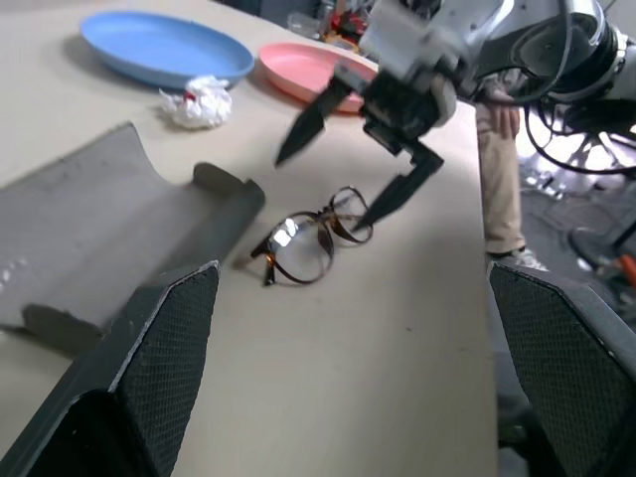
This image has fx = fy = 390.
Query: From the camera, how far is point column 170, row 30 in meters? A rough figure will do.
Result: around 0.53 m
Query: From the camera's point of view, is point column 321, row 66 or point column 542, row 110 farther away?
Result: point column 321, row 66
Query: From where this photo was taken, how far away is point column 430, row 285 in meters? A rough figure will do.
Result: around 0.30 m
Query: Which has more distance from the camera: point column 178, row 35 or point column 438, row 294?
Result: point column 178, row 35
